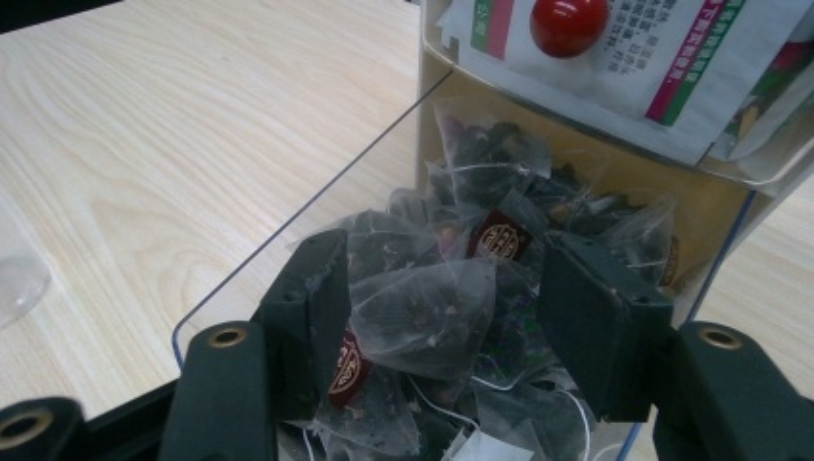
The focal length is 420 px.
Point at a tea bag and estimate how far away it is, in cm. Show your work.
Location: (423, 317)
Endpoints: (419, 376), (425, 265)
Size in pixels = √((425 − 419)² + (376 − 265)²) = 111 px
Actual size ≈ 3.4 cm
Depth = focal length × actual size / size in pixels = 420 × 3.4 / 111 = 12.9 cm
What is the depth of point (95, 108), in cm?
30.7
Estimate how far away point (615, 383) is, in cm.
7.2
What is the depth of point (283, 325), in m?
0.069
